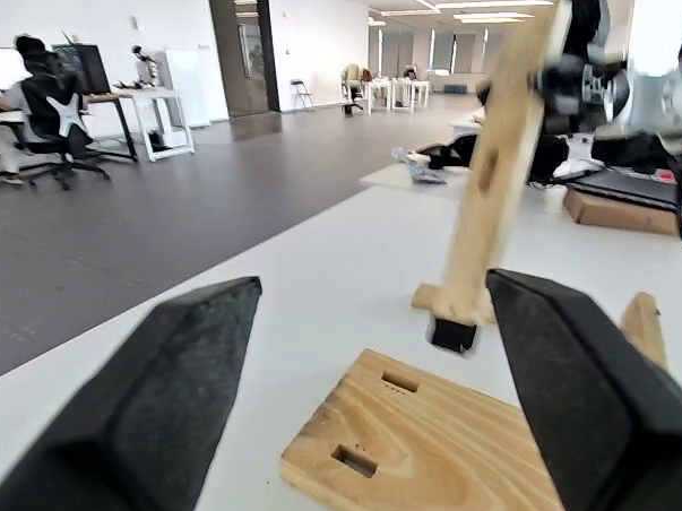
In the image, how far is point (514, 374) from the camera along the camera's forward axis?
7.9 centimetres

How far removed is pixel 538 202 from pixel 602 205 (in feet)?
0.51

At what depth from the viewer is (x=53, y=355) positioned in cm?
36.8

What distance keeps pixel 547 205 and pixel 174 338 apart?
2.960ft

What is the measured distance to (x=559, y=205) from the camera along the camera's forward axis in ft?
2.59

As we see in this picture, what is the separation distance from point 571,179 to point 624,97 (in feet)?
1.83

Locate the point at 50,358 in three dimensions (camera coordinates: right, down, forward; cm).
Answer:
(-30.0, 10.7, 36.3)

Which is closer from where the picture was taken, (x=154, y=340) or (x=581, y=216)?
(x=154, y=340)

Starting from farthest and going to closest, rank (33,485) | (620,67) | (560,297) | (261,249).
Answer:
(261,249) > (620,67) > (560,297) > (33,485)

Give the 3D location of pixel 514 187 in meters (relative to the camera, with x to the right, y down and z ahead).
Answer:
(0.137, -0.054, 0.269)

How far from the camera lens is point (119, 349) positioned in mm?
59

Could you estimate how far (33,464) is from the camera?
0.140 feet

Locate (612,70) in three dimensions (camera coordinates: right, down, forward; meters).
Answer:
(0.214, -0.146, 0.265)

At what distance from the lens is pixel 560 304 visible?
65 mm

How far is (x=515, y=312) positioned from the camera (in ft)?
0.26

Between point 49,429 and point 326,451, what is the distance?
0.21 metres

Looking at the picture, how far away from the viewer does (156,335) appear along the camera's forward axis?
6.2cm

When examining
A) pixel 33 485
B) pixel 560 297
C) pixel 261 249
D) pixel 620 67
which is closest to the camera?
pixel 33 485

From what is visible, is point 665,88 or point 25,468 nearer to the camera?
point 25,468

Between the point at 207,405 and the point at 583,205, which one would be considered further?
the point at 583,205

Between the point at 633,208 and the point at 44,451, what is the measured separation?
2.767ft

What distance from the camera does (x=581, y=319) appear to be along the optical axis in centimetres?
6.1
